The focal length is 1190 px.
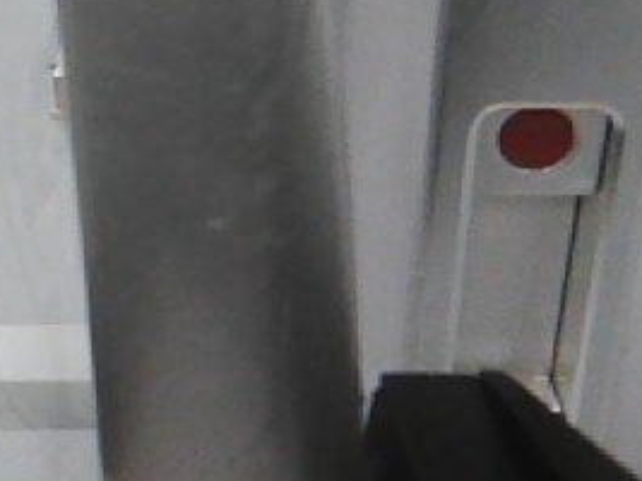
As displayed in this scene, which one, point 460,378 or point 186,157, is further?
point 460,378

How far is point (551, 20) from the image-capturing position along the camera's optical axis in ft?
0.68

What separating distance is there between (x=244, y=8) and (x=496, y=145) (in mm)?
137

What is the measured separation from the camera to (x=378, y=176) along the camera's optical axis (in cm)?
22.7

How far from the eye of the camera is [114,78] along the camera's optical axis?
3.43 inches

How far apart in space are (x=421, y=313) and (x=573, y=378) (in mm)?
30

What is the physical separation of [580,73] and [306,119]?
128 mm

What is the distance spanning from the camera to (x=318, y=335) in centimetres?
9.8

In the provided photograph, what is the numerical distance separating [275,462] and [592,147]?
132 mm

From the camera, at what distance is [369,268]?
23.6 centimetres

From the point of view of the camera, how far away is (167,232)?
9.2 cm

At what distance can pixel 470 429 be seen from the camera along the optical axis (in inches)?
4.04

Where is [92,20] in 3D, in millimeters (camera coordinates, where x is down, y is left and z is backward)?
(-16, 17, -85)

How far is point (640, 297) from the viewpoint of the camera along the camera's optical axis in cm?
23.7

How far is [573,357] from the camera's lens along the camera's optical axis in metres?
0.23

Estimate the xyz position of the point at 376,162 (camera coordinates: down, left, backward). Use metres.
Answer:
(-0.015, -0.010, -0.226)

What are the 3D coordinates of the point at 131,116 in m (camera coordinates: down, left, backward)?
(-0.009, 0.014, -0.088)

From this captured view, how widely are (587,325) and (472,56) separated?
57 mm

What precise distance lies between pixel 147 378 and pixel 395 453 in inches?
0.84
